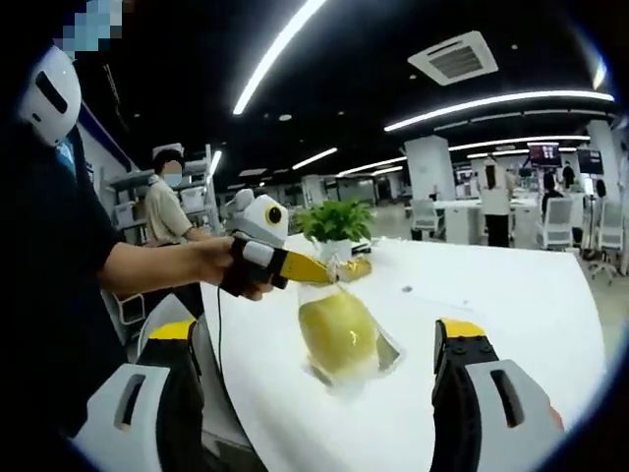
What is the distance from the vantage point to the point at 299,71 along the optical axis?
7.138 ft

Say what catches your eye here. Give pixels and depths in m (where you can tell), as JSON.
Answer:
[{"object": "clear plastic bag", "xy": [341, 339]}, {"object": "white table", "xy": [511, 305]}, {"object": "potted green plant", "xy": [336, 224], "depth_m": 0.929}]

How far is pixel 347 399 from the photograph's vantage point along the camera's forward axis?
26.8 cm

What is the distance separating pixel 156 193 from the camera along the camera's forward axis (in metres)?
1.03

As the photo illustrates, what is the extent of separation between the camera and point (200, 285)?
99.1 cm

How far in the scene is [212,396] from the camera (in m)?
0.27

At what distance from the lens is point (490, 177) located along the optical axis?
1.76 metres

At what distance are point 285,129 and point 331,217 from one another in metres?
3.58

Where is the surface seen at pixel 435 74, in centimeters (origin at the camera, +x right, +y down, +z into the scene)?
(139.3, -185.4, 156.5)

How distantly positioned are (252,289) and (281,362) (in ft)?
0.82

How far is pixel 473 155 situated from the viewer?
4435 mm

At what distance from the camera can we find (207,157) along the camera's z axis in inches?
82.18

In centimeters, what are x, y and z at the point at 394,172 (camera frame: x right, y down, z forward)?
(225.9, -175.8, 549.7)

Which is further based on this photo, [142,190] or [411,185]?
[411,185]

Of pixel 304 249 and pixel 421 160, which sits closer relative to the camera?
pixel 304 249

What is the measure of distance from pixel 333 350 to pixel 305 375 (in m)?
0.28

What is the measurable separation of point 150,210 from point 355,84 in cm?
314.1

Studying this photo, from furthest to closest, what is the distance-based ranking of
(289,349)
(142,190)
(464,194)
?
1. (464,194)
2. (142,190)
3. (289,349)
